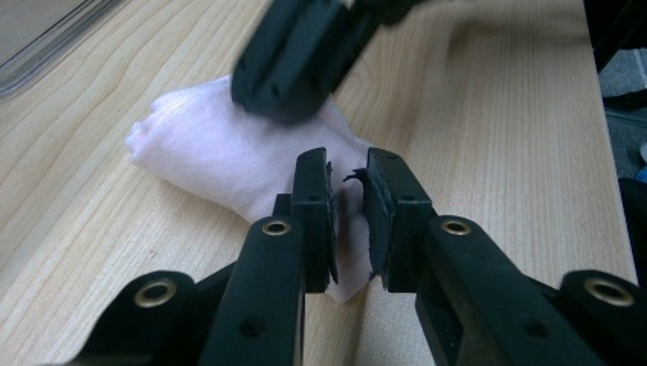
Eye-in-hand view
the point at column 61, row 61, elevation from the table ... 0.00 meters.
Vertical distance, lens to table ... 0.11 meters.
